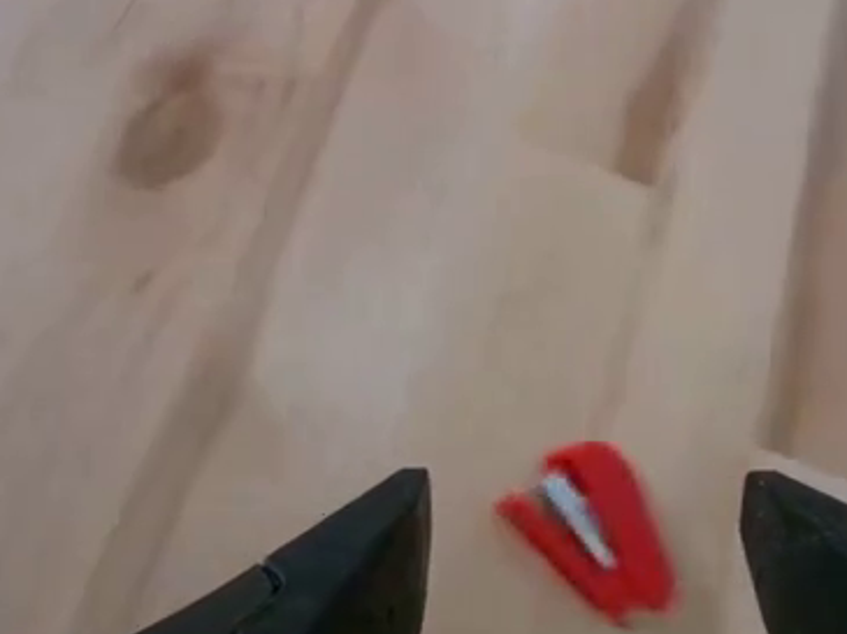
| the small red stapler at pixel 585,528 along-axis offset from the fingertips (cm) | 5 |
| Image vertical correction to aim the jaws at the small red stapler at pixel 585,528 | down |
